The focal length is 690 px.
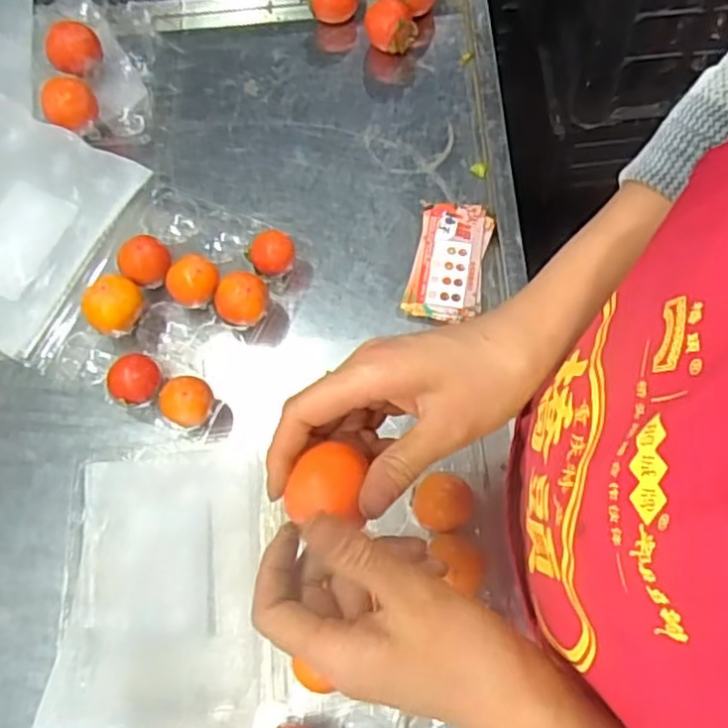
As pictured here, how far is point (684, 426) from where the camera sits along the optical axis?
0.706ft

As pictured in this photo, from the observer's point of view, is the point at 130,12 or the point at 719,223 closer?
the point at 719,223

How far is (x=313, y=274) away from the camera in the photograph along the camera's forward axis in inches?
23.96

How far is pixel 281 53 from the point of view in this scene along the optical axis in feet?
2.241

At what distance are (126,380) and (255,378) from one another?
0.354 ft

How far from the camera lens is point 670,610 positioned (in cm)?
21.7

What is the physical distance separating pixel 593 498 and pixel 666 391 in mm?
49

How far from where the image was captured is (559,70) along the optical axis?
825 mm

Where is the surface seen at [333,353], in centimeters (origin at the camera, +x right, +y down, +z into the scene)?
(-2.6, -0.9, 59.5)

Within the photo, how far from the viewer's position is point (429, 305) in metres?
0.568

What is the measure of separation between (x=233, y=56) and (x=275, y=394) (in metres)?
0.349

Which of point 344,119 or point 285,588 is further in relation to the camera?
point 344,119

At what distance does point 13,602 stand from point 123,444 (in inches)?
5.51

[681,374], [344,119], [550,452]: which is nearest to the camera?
[681,374]

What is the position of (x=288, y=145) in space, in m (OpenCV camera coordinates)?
(-0.071, -0.206, 0.651)

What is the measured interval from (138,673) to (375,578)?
0.283 m

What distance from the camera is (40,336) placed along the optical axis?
1.907 feet

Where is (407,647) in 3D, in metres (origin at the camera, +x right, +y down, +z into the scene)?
(0.018, 0.120, 0.297)

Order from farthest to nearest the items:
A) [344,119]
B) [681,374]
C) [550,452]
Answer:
1. [344,119]
2. [550,452]
3. [681,374]

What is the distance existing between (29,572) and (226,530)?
159 millimetres

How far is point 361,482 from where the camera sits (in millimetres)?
338

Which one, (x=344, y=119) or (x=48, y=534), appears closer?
(x=48, y=534)

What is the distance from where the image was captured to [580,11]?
29.81 inches
